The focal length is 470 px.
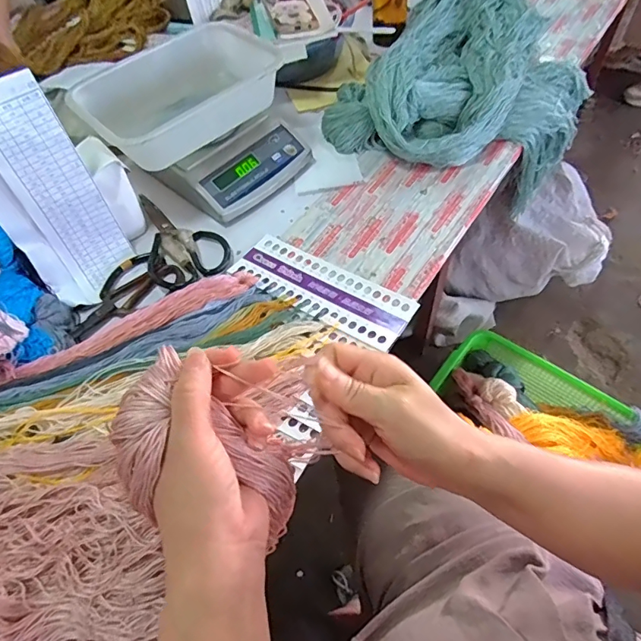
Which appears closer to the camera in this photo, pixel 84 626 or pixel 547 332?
pixel 84 626

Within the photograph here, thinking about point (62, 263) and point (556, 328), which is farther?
point (556, 328)

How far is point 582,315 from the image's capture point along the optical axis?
126.1 centimetres

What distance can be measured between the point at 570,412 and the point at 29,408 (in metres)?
1.018

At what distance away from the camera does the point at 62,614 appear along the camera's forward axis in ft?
1.240

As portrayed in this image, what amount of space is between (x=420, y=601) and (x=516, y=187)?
66.4 cm

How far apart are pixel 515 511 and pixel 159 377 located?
0.256 m

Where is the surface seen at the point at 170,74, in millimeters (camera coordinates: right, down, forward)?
(-237, -389, 741)

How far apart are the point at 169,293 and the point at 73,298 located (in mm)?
136

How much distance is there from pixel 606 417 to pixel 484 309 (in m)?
0.363

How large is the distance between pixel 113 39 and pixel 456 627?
118.6 centimetres

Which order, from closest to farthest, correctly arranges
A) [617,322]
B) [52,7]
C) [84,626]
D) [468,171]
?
[84,626], [468,171], [52,7], [617,322]

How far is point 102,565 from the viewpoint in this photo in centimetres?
39.9

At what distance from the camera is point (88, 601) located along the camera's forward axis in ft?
1.253

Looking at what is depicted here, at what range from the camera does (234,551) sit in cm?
25.1

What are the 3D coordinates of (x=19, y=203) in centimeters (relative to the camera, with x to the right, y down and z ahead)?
(-36.2, -14.0, 56.5)

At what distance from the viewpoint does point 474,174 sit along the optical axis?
0.695 meters

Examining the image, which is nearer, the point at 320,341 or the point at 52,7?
the point at 320,341

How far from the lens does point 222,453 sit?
10.35 inches

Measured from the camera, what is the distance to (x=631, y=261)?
1347 mm

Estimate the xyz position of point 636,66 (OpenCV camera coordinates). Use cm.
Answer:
(119.7, -96.1, 177.9)

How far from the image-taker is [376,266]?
2.022 ft

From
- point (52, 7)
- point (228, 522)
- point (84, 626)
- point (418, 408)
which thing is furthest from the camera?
point (52, 7)
